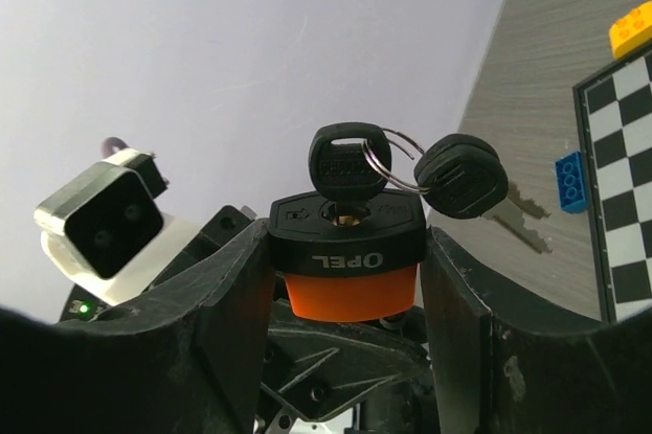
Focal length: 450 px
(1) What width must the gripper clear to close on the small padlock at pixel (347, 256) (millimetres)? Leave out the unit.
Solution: 46
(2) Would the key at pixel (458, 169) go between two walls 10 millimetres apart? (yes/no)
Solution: No
